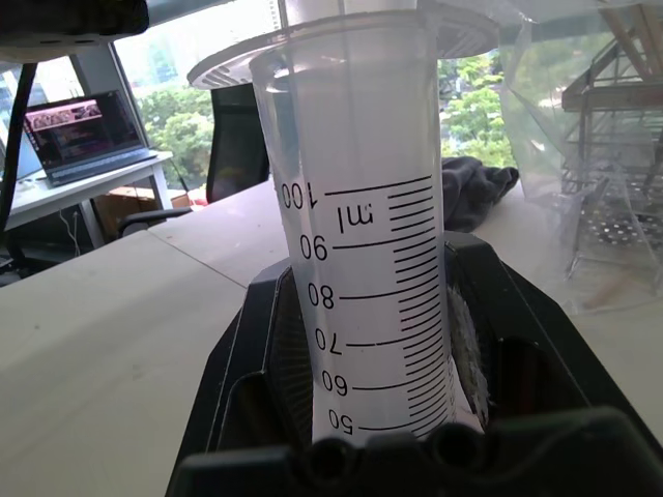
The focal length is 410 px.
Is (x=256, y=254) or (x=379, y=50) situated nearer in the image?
(x=379, y=50)

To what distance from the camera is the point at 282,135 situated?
0.08m

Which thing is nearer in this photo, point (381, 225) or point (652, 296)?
point (381, 225)

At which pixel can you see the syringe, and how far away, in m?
(363, 229), 0.075 m

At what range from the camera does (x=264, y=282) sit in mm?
84

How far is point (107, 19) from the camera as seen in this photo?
123mm

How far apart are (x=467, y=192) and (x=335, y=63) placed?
41.3 centimetres

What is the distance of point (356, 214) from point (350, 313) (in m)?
0.02

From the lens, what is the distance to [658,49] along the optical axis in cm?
22.9

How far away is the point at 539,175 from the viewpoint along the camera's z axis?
280mm

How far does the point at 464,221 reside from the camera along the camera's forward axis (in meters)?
0.42

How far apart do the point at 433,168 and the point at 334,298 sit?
3.2 cm

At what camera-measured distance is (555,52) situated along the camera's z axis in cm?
23.7

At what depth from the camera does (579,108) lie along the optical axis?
9.65 inches

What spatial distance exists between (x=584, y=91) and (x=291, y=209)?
243 millimetres

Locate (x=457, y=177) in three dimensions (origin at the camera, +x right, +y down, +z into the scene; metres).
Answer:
(0.144, -0.078, 0.448)

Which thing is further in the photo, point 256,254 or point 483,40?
point 256,254

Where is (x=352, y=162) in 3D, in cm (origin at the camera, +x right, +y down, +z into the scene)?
(0.5, -1.5, 7.2)
